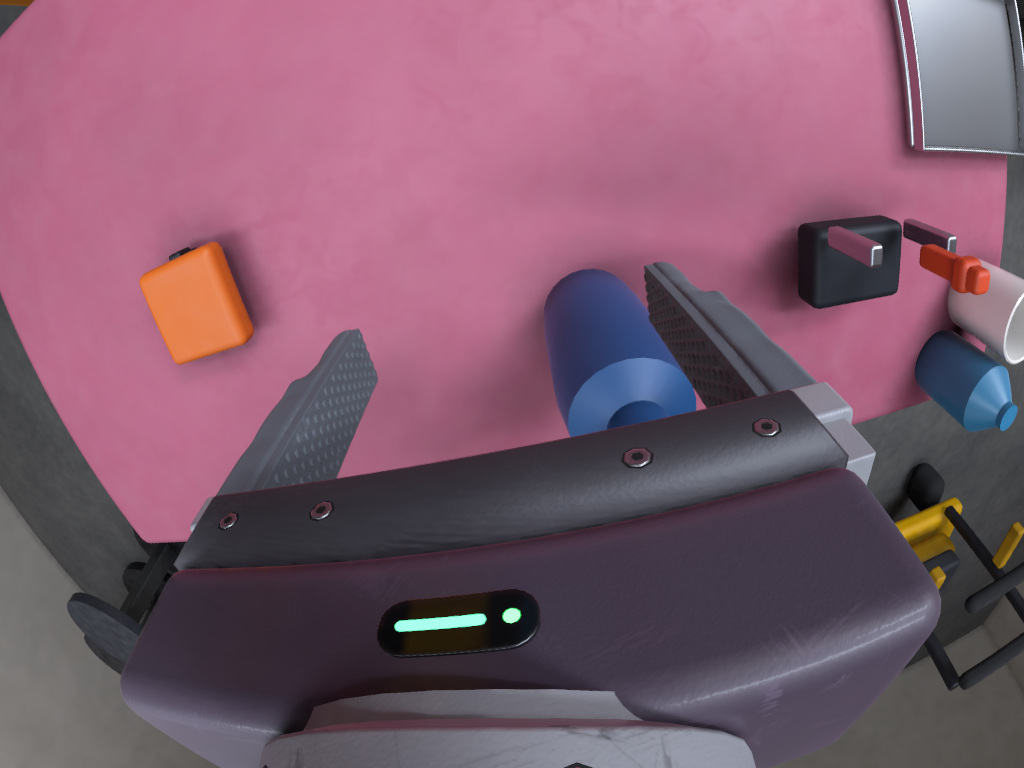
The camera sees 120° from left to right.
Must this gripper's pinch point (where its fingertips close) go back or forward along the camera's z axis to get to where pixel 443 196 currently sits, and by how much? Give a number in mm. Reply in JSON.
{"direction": "forward", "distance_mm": 159}

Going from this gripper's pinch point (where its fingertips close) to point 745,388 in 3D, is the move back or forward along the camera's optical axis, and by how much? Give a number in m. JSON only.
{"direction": "back", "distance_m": 0.087}

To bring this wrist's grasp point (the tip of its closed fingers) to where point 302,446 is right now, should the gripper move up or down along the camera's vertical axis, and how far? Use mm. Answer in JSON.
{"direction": "down", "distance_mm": 40}

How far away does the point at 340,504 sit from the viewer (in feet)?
0.24

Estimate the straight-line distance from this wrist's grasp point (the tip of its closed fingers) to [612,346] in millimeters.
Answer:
87

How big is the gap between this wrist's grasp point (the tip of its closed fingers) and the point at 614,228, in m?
0.21

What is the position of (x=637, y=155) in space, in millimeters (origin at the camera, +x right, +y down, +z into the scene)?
(94, -171, 329)

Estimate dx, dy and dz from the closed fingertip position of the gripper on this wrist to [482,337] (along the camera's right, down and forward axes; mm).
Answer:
(-21, -15, 216)

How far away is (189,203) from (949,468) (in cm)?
259.1

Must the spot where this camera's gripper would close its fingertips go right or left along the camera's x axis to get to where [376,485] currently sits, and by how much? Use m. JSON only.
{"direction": "left", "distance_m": 0.019}

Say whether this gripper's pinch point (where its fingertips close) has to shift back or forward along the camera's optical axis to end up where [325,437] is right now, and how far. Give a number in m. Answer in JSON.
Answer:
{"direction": "back", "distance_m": 0.044}

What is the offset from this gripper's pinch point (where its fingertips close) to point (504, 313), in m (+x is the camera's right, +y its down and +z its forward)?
(-0.003, -0.034, 0.206)

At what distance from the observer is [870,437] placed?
142.3cm

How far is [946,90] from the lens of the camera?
26.4 centimetres

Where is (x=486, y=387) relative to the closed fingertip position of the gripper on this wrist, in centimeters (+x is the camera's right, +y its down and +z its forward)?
(-1.9, 2.6, 24.0)

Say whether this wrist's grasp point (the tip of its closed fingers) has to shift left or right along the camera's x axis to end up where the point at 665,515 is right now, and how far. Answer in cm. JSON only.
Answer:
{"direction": "right", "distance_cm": 2.2}

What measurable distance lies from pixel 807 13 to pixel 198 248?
0.53m

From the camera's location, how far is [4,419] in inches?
53.03

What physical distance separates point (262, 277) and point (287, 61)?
180 mm

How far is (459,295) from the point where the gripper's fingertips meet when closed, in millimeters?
207
